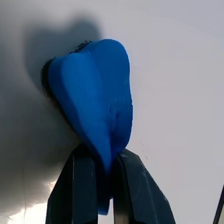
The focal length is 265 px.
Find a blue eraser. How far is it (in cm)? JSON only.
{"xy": [95, 86], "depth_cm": 10.3}
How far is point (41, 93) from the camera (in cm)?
11.5
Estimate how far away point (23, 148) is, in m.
0.119
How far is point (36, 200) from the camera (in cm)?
13.0
